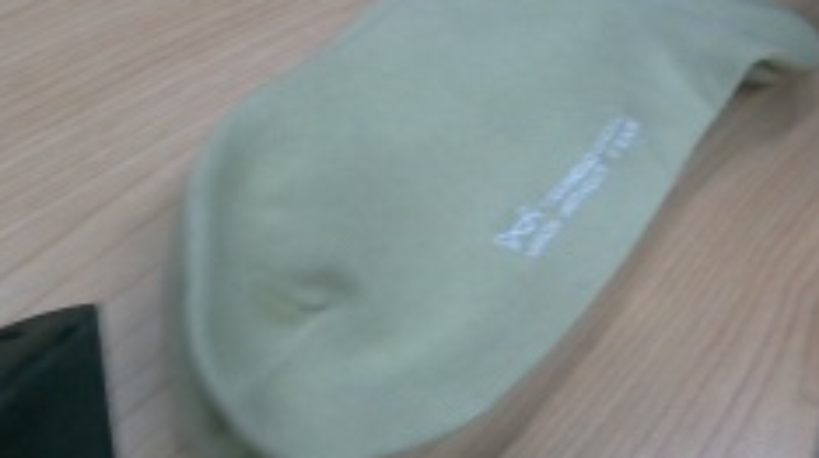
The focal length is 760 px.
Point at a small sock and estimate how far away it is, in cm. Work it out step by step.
Location: (428, 183)
Opposite edges: (330, 48), (584, 309)
Span in pixels = √((584 − 330)² + (309 − 48)²) = 364 px
Physical span ≈ 8.3 cm
Depth = focal length × physical span ÷ span in pixels = 760 × 8.3 ÷ 364 = 17.3 cm
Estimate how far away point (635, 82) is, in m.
0.183
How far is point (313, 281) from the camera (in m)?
0.145
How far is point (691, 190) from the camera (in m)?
0.180
